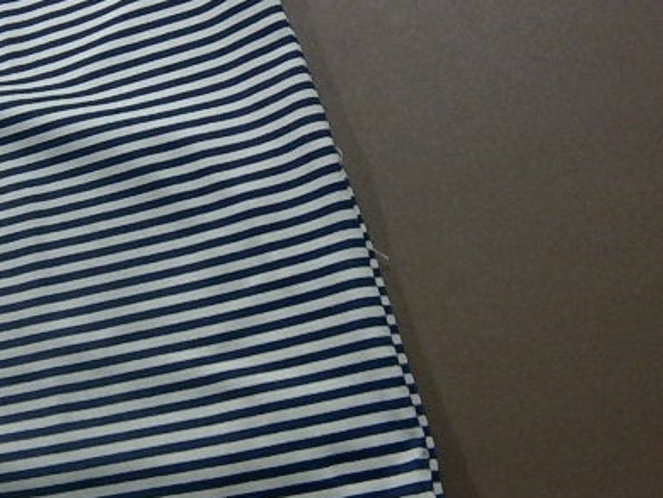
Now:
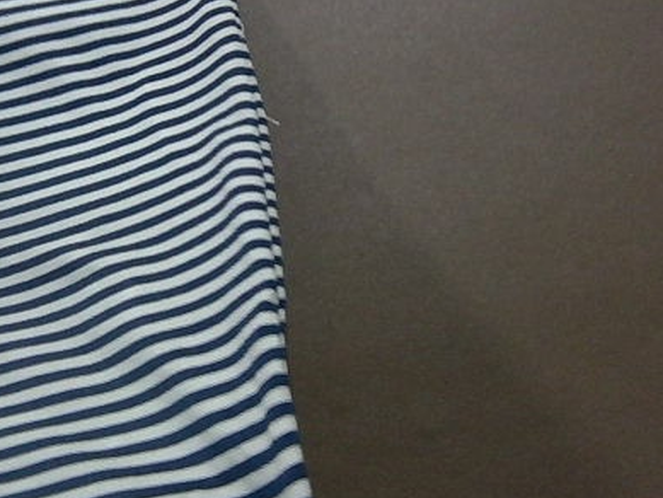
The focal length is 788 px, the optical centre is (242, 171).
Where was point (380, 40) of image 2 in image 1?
[475, 140]
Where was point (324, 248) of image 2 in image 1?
[436, 346]
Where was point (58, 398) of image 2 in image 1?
out of view
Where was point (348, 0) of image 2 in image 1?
[441, 101]
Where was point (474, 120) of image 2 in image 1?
[572, 217]
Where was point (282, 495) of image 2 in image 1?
out of view
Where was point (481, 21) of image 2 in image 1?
[572, 118]
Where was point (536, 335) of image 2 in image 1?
[644, 427]
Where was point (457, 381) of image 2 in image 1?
[572, 473]
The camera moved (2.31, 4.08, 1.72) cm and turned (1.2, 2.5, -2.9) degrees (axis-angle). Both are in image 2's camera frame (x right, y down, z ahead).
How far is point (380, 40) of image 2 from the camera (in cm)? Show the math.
Same point in image 1: (475, 140)
Lens distortion: small
Without the rotation = (475, 140) rotated by (-1.2, -2.5, 2.9) degrees = (439, 168)
Disparity in y = 168 - 40 = 128 px
Pixels from centre = 168 - 171 = -3 px
Depth = (focal length * move down - pixels from centre * move ahead) / disparity = (788 * 4.08 - (-3) * 1.72) / 128 = (3215.04 - (-5.16)) / 128 = 3220.2 / 128 = 25.2 cm
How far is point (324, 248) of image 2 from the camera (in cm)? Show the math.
Same point in image 1: (436, 346)
Lens distortion: small
Without the rotation = (436, 346) rotated by (-1.2, -2.5, 2.9) degrees = (391, 370)
Disparity in y = 370 - 248 = 122 px
Pixels from centre = 370 - 171 = 199 px
Depth = (focal length * move down - pixels from centre * move ahead) / disparity = (788 * 4.08 - 199 * 1.72) / 122 = (3215.04 - 342.28) / 122 = 2872.76 / 122 = 23.5 cm
